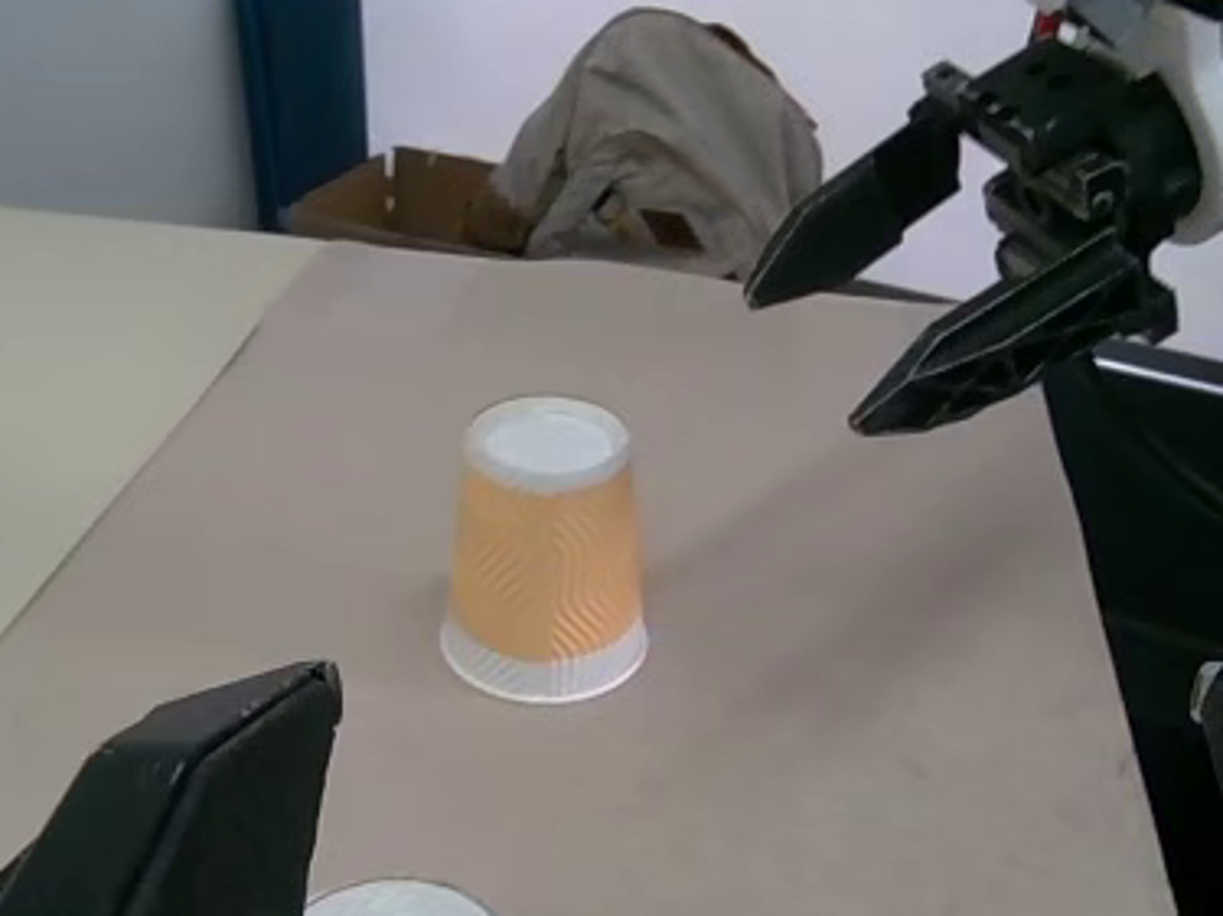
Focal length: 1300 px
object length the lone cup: 10.0 centimetres
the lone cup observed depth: 40.4 centimetres
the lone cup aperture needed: 6.1 centimetres
